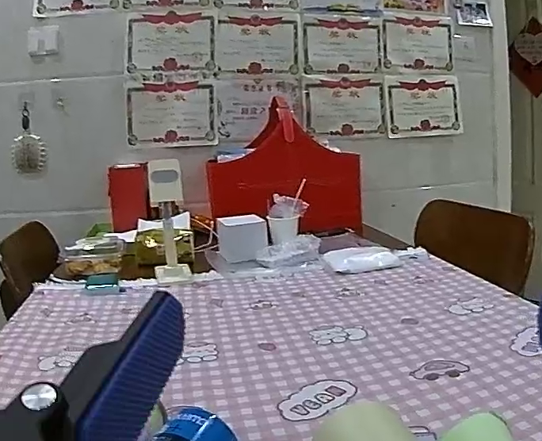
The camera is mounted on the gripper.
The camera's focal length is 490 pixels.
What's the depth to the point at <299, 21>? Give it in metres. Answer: 1.43
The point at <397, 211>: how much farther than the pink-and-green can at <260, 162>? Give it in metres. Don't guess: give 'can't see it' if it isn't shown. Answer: can't see it
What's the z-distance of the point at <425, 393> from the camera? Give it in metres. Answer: 0.49
